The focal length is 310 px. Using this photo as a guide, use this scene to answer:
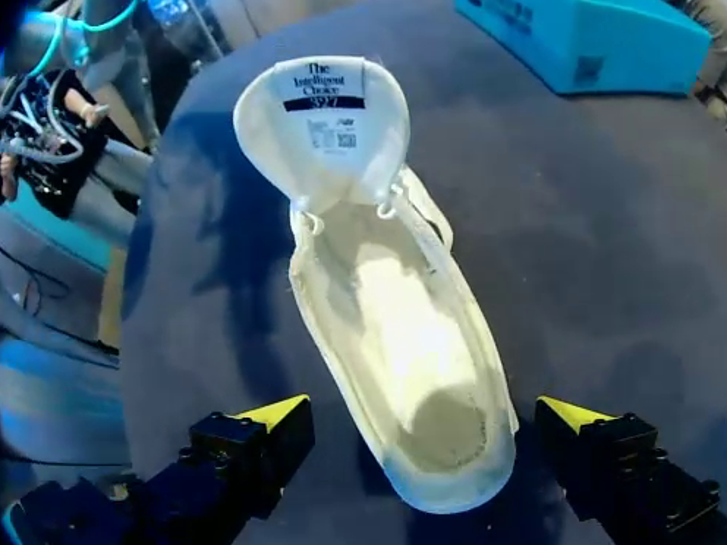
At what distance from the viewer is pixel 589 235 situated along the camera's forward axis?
8.14 inches

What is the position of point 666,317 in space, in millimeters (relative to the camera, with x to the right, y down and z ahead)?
(244, 34, 159)

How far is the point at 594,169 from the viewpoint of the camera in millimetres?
227

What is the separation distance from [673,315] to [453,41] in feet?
1.55

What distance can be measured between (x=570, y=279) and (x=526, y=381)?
3.47 inches

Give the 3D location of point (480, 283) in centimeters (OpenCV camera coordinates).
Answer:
(8.7, 0.8, 22.0)

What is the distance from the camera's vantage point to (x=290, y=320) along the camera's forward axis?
0.25 metres

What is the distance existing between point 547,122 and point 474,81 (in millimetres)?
111

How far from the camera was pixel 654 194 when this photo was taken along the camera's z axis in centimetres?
19.8

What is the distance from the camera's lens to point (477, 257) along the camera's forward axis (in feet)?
0.75

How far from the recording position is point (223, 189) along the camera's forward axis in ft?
1.15

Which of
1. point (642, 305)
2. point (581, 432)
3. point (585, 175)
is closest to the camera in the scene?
point (581, 432)

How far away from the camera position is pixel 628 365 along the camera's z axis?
160mm

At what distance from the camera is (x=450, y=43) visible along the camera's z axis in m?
0.37

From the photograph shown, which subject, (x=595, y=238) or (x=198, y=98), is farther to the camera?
(x=198, y=98)

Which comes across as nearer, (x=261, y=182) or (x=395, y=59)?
(x=261, y=182)

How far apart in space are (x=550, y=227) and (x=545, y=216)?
12 mm

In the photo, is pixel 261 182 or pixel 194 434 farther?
pixel 261 182

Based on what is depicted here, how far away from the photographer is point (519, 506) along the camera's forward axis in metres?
0.15

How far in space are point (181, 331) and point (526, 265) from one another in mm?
341

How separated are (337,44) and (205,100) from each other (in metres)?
0.29

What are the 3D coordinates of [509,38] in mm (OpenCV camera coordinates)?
(187, -347, 316)

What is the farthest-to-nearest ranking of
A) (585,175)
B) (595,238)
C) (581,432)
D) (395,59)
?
1. (395,59)
2. (585,175)
3. (595,238)
4. (581,432)
